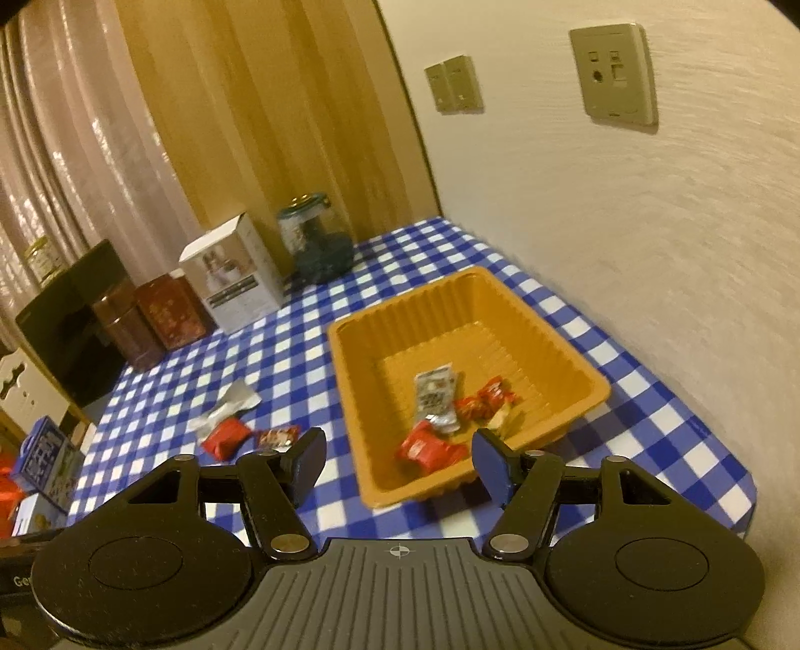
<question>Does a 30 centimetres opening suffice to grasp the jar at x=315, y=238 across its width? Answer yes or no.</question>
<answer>yes</answer>
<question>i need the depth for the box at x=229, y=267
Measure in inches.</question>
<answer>about 24.4 inches</answer>
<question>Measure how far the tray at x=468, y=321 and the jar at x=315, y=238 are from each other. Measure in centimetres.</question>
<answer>about 34.7 centimetres</answer>
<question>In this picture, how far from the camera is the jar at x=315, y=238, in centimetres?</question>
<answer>about 66.4 centimetres</answer>
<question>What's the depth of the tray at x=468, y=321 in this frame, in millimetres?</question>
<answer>about 487 millimetres</answer>
